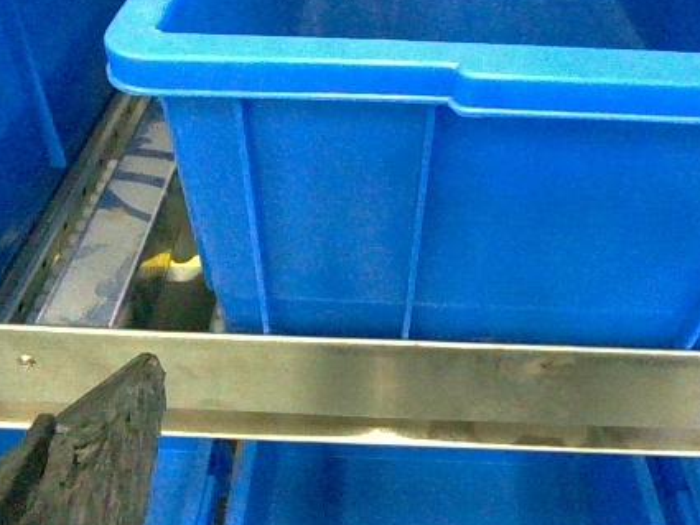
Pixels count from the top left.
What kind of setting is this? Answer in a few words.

A metal storage rack

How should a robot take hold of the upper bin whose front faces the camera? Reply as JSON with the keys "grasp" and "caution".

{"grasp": "hold it by the protruding rim", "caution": "lift it clear of the metal bar in front before pulling it out"}

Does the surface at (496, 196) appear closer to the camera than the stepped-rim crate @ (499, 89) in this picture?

Nope

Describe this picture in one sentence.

A blue plastic bin sits on a metal rack behind a horizontal metal bar, with more blue bins beside and below it and a dark, rough-textured gripper finger at the lower left.

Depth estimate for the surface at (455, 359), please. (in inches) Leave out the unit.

10.8

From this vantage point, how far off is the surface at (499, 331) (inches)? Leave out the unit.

12.1

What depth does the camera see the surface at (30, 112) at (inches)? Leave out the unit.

14.7

